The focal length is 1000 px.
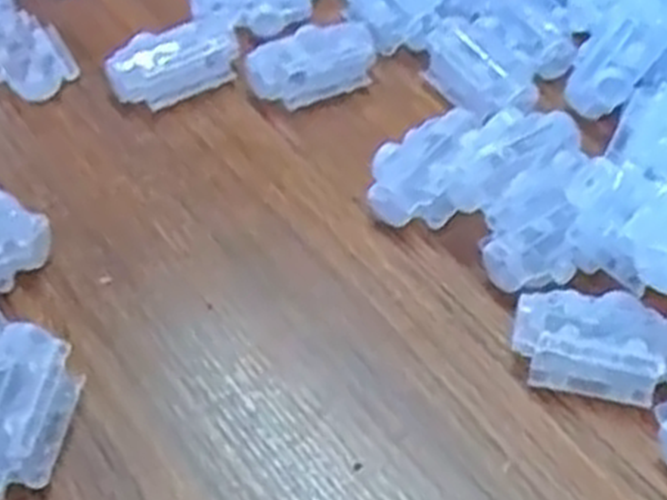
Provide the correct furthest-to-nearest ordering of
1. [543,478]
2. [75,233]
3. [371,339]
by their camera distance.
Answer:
[75,233] > [371,339] > [543,478]

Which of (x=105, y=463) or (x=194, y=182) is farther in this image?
(x=194, y=182)

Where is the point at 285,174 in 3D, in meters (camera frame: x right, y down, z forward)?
(-0.024, -0.038, 0.503)

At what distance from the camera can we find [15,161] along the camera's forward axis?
0.509m

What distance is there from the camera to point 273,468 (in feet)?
1.284

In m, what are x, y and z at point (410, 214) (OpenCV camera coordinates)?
(0.036, -0.017, 0.469)

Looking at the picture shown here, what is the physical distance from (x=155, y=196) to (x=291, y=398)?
0.461ft

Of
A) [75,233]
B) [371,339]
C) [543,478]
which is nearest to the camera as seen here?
[543,478]

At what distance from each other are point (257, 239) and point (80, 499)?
0.152m

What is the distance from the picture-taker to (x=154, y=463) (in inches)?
15.60

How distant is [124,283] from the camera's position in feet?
1.493

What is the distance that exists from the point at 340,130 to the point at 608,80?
0.140 meters

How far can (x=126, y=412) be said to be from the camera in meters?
0.413

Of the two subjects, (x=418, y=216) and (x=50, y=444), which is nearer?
(x=50, y=444)

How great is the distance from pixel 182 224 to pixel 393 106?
137 millimetres

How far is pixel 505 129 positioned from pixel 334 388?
14.5 centimetres

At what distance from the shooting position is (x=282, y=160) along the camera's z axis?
51.2cm

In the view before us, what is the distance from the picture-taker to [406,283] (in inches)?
17.89

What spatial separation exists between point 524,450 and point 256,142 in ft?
0.715

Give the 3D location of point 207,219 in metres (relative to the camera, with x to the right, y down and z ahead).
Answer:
(-0.060, -0.015, 0.485)

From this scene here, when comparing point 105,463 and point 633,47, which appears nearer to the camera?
point 105,463

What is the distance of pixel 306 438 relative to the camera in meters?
0.399

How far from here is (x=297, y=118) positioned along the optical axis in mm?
534
